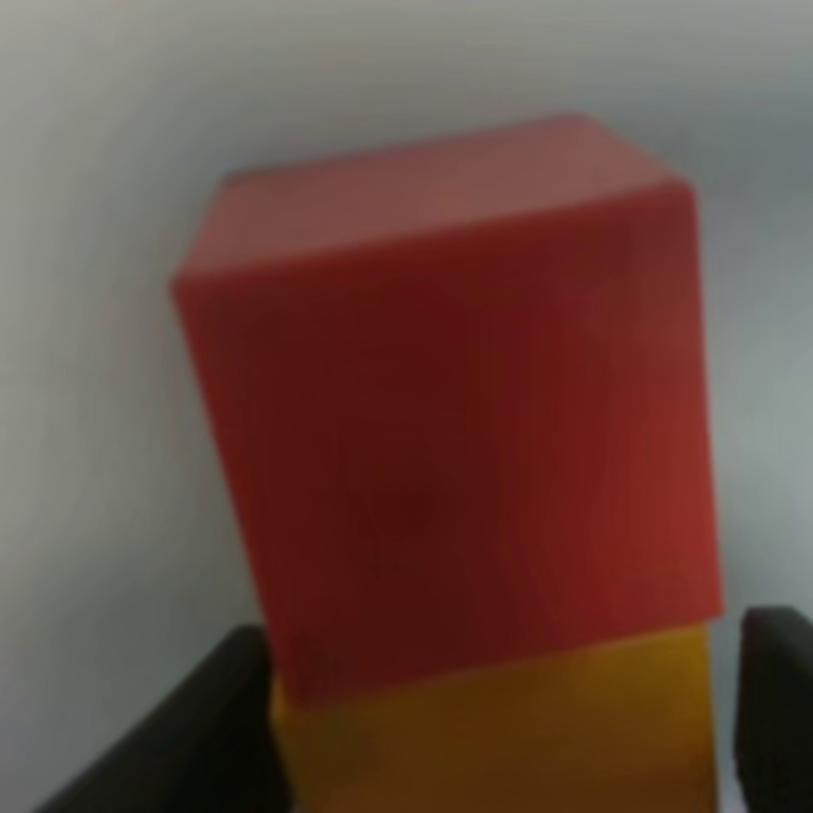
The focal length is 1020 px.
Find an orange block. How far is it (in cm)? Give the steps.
Location: (493, 720)
Endpoints: (275, 732), (712, 717)
Size in pixels = √((712 - 275)² + (732 - 717)²) = 437 px
Actual size ≈ 4.5 cm
Distance from the camera = focal length × actual size / size in pixels = 1020 × 4.5 / 437 = 10.5 cm
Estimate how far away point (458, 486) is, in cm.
8.9
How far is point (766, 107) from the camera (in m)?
0.11
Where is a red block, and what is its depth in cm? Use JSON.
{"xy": [453, 409], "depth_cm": 8.6}
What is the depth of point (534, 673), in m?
0.10
